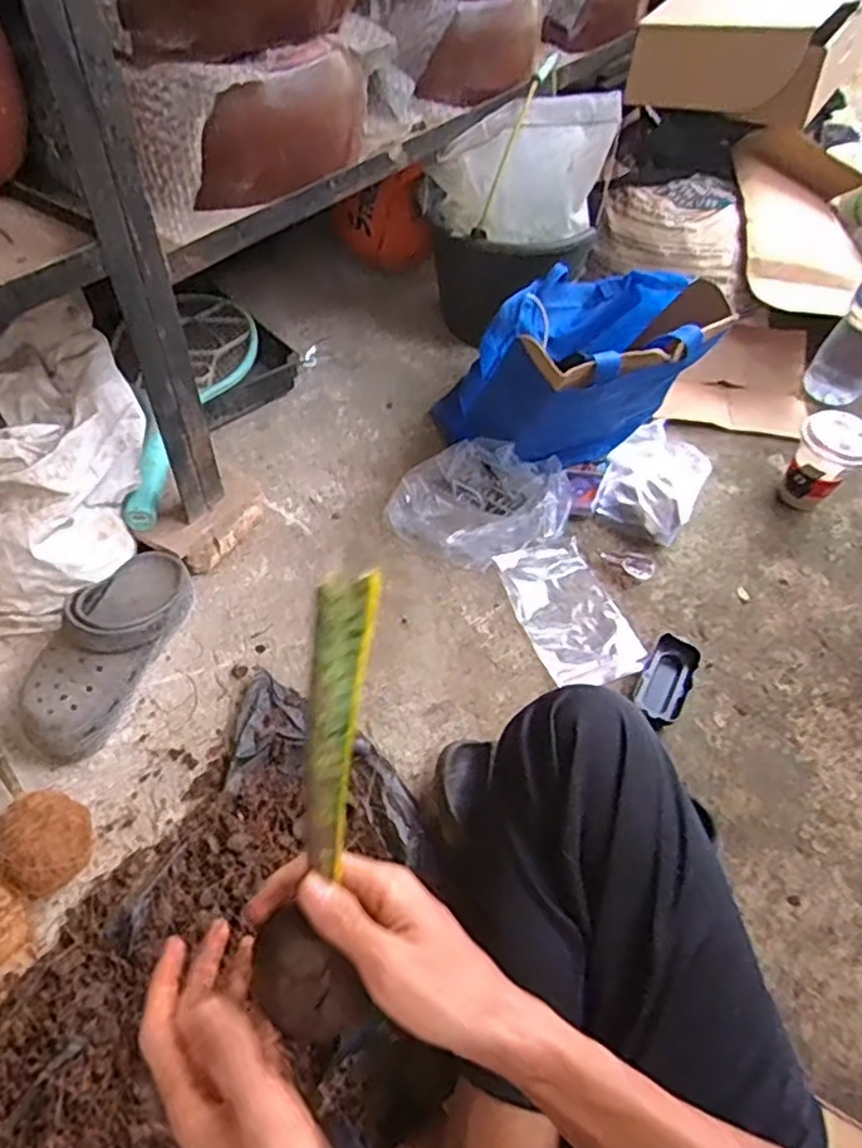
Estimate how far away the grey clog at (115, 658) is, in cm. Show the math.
Edges: (166, 551), (38, 754)
True size ≈ 24.9 cm
Size in pixels = √((166 − 38)² + (754 − 551)²) = 240 px
Focal length ≈ 730 px
Depth = focal length × true size ÷ size in pixels = 730 × 24.9 ÷ 240 = 75.7 cm
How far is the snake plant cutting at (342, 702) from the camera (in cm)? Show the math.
Edges: (354, 576), (313, 869)
True size ≈ 13.5 cm
Size in pixels = √((354 − 313)² + (869 − 576)²) = 296 px
Depth = focal length × true size ÷ size in pixels = 730 × 13.5 ÷ 296 = 33.3 cm
